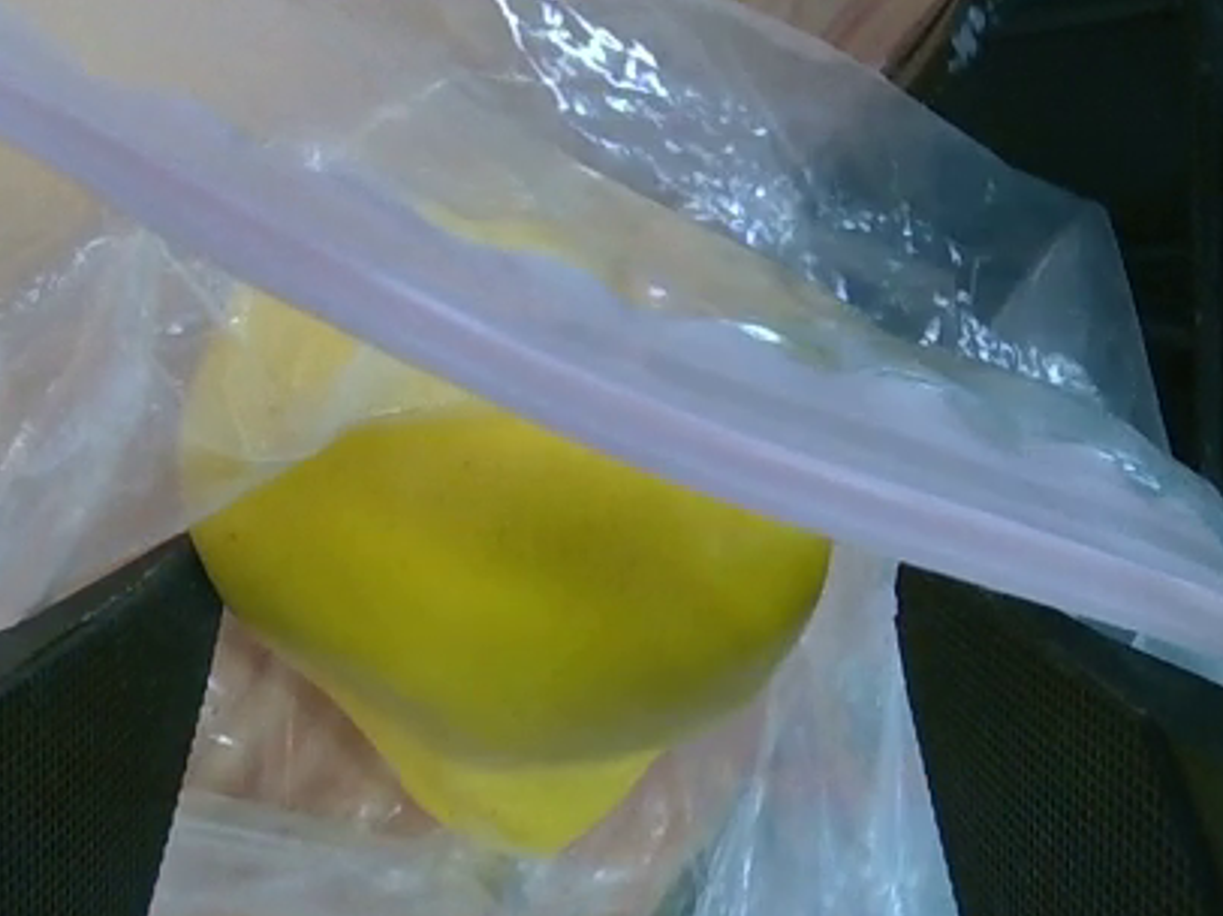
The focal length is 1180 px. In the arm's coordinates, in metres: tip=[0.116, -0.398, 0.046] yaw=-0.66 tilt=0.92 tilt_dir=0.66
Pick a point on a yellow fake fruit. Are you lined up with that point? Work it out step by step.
Yellow fake fruit: pixel (528, 610)
Spot straight below the gripper: (556, 582)
Offset right in the image ≈ -0.010 m
Offset up in the image ≈ 0.000 m
Image right, in the arm's axes = (cos(yaw), sin(yaw)) = (cos(-0.66), sin(-0.66)) = (0.790, -0.613)
Image up, in the arm's axes = (-sin(yaw), cos(yaw)) = (0.613, 0.790)
Move = offset right × image right + offset up × image up = -0.010 × (0.790, -0.613) + 0.000 × (0.613, 0.790) = (-0.008, 0.006) m
Target = tip + move = (0.116, -0.398) + (-0.008, 0.006) = (0.108, -0.392) m
Distance to move = √((-0.008)² + 0.006²) = 0.010 m
Lined up (within 0.02 m)? 0.010 < 0.02, so yes
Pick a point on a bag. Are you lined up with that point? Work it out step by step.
Bag: pixel (341, 82)
Spot straight below the gripper: (556, 582)
Offset right in the image ≈ -0.025 m
Offset up in the image ≈ 0.069 m
Image right, in the arm's axes = (cos(yaw), sin(yaw)) = (cos(-0.66), sin(-0.66)) = (0.790, -0.613)
Image up, in the arm's axes = (-sin(yaw), cos(yaw)) = (0.613, 0.790)
Move = offset right × image right + offset up × image up = -0.025 × (0.790, -0.613) + 0.069 × (0.613, 0.790) = (0.023, 0.070) m
Target = tip + move = (0.116, -0.398) + (0.023, 0.070) = (0.139, -0.328) m
Distance to move = √(0.023² + 0.070²) = 0.074 m
Lined up (within 0.02 m)? 0.074 ≥ 0.02, so no
